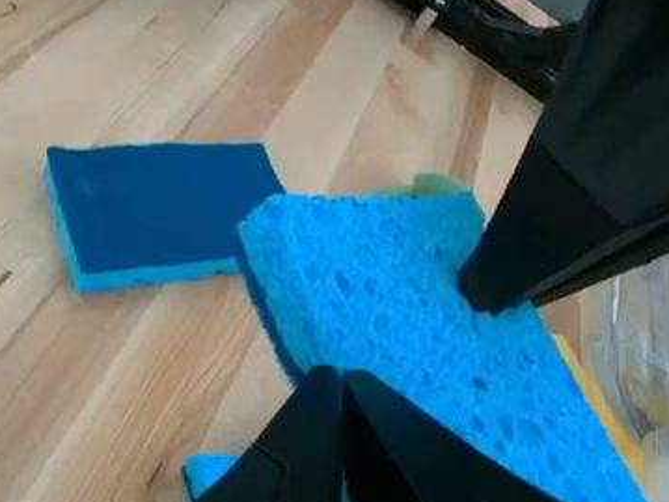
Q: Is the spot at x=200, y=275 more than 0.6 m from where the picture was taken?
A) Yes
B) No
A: B)
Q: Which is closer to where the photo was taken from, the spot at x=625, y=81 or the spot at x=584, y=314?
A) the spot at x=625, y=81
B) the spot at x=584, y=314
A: A)
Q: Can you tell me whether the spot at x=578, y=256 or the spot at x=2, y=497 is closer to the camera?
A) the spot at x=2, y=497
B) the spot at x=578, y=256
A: B)
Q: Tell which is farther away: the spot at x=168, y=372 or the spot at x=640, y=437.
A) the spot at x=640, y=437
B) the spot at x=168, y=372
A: A)
